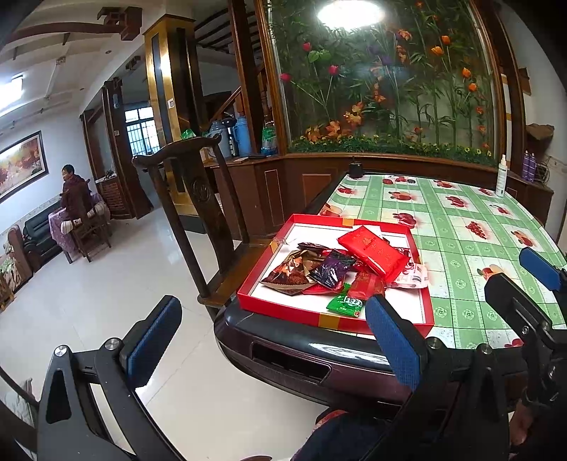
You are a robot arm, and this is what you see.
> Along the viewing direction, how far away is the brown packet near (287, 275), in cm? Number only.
29.6
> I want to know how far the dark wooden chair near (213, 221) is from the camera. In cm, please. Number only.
77.7
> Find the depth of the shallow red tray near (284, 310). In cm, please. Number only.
26.0
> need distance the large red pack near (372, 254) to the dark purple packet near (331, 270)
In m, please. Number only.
0.077
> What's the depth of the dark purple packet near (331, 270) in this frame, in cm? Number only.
28.4
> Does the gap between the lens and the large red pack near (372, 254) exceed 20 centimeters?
Yes.
